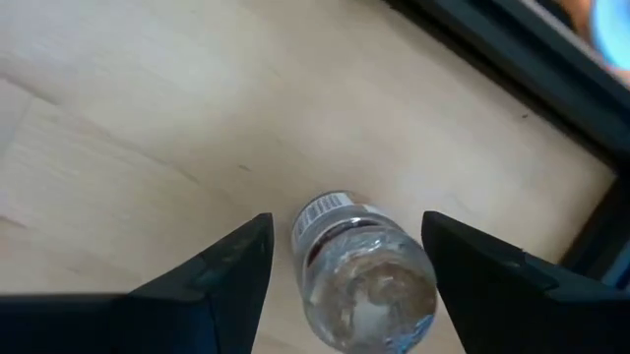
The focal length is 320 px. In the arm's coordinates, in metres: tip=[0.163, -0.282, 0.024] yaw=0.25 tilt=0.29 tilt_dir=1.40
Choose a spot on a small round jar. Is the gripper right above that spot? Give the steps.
Small round jar: at (364, 280)
Going straight down, the gripper lands at: (345, 231)
Offset right in the image ≈ -0.001 m
Offset up in the image ≈ -0.006 m
Image right, in the arm's axes = (cos(yaw), sin(yaw)) = (cos(0.25), sin(0.25)) = (0.969, 0.247)
Image up, in the arm's axes = (-sin(yaw), cos(yaw)) = (-0.247, 0.969)
Move = offset right · image right + offset up · image up = -0.001 · (0.969, 0.247) + (-0.006) · (-0.247, 0.969) = (0.001, -0.006) m
Target = tip + move = (0.163, -0.282) + (0.001, -0.006) = (0.164, -0.288) m
Distance to move = √(0.001² + (-0.006)²) = 0.006 m
Lined up (within 0.02 m)? 0.006 < 0.02, so yes
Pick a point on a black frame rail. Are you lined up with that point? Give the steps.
Black frame rail: at (552, 68)
Going straight down, the gripper lands at: (345, 231)
Offset right in the image ≈ 0.089 m
Offset up in the image ≈ 0.061 m
Image right, in the arm's axes = (cos(yaw), sin(yaw)) = (cos(0.25), sin(0.25)) = (0.969, 0.247)
Image up, in the arm's axes = (-sin(yaw), cos(yaw)) = (-0.247, 0.969)
Move = offset right · image right + offset up · image up = 0.089 · (0.969, 0.247) + 0.061 · (-0.247, 0.969) = (0.071, 0.081) m
Target = tip + move = (0.163, -0.282) + (0.071, 0.081) = (0.234, -0.201) m
Distance to move = √(0.071² + 0.081²) = 0.108 m
Lined up (within 0.02 m)? 0.108 ≥ 0.02, so no
